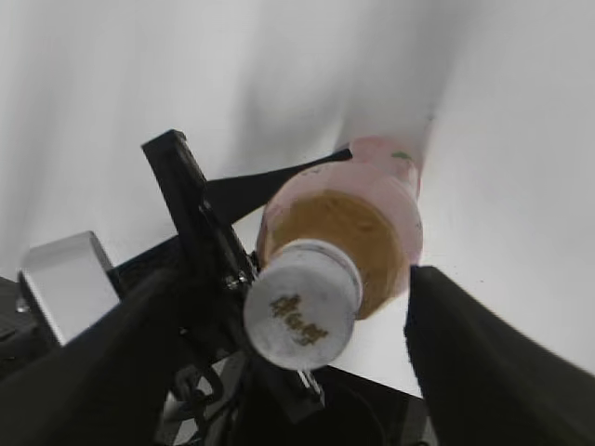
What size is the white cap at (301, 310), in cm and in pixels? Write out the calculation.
Actual size: about 3.6 cm
Edges: (269, 359), (342, 250)
Size in the image = sqrt((342 - 269)^2 + (359 - 250)^2) = 131 px
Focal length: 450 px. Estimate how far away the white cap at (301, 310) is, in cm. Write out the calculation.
Distance = focal length * actual size / size in the image = 450 * 3.6 / 131 = 12.4 cm
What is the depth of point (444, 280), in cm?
10.8
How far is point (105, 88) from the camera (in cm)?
36.3
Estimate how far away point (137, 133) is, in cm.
36.5
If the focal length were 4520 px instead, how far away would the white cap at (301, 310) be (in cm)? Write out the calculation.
Distance = focal length * actual size / size in the image = 4520 * 3.6 / 131 = 124.2 cm
